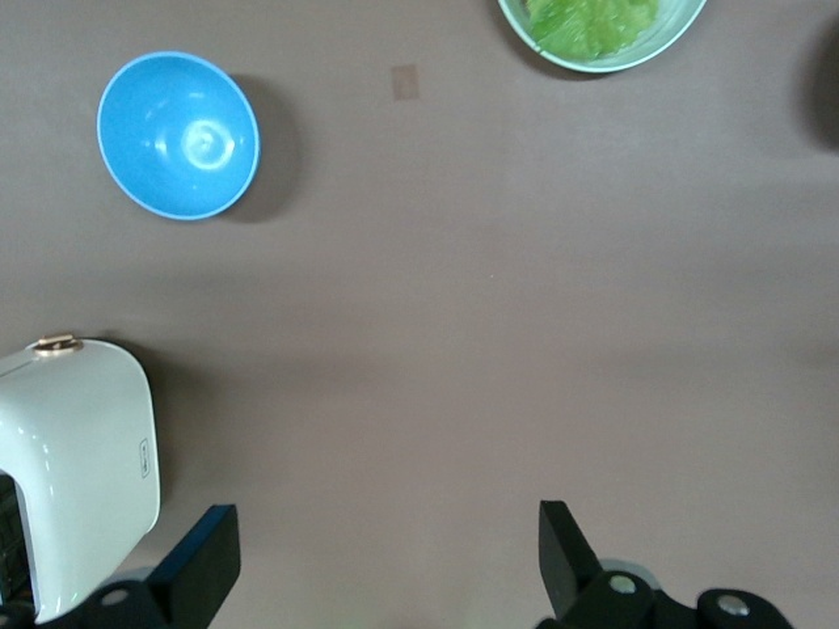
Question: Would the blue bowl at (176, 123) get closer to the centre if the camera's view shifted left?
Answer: yes

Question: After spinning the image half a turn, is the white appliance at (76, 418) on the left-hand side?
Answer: no

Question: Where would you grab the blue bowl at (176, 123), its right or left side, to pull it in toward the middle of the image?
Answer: right

